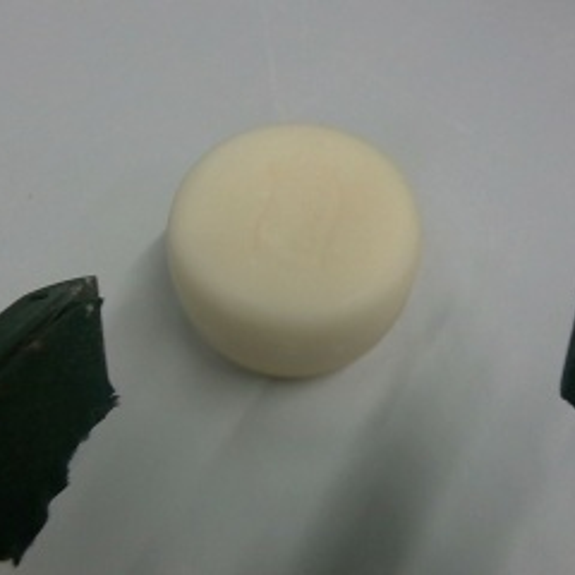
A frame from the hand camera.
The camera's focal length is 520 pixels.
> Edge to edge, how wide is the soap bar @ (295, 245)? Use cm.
6.1
